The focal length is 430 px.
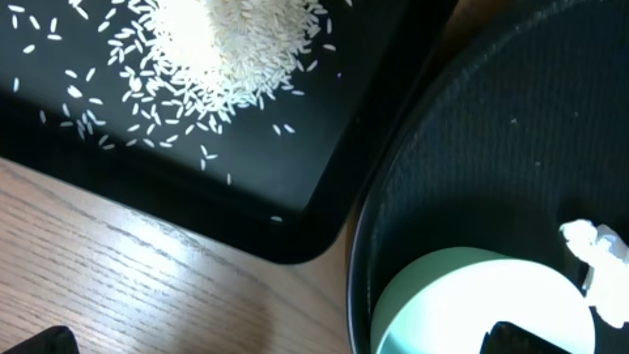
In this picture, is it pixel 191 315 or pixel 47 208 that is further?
pixel 191 315

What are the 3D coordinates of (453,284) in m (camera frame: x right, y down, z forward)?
(0.082, 0.064, 0.257)

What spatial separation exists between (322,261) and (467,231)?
88 millimetres

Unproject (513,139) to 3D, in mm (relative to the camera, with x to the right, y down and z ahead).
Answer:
(111, -21, 248)

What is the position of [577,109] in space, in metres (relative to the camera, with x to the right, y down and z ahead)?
(0.146, -0.038, 0.250)

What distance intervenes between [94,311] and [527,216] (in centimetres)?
26.3

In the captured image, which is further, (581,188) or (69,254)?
(581,188)

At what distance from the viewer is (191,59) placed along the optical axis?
0.694 ft

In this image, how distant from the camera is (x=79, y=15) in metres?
0.199

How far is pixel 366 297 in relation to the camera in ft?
0.823

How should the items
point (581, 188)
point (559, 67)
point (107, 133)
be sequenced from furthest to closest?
point (581, 188) → point (559, 67) → point (107, 133)

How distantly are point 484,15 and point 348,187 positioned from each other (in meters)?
0.117

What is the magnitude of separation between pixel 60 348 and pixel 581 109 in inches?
10.70

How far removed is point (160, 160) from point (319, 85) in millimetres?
93

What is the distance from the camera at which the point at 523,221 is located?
0.261m

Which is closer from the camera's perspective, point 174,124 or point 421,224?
point 174,124

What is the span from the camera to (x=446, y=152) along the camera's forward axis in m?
0.242

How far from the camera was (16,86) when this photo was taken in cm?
20.1

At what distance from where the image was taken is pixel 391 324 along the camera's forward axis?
219 millimetres

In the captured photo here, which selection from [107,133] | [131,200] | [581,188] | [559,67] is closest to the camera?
[131,200]

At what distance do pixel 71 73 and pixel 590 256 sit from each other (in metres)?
0.309

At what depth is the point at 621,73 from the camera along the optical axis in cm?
24.8

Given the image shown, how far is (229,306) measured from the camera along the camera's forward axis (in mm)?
250
